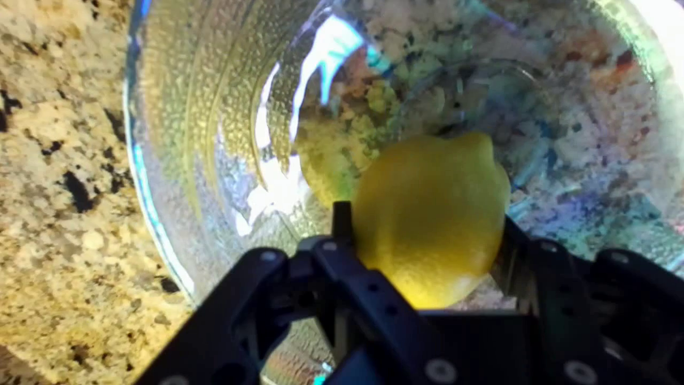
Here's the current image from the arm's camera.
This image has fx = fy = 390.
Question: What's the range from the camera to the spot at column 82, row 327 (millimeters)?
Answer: Looks like 338 mm.

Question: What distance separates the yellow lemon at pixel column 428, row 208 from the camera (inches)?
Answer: That's 5.3 in.

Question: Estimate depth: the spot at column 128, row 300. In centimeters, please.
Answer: That's 31.9 cm.

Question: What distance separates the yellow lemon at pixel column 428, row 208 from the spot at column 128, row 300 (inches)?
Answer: About 11.3 in, straight-line.

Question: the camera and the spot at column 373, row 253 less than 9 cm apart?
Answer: no

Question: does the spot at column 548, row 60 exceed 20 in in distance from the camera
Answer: no

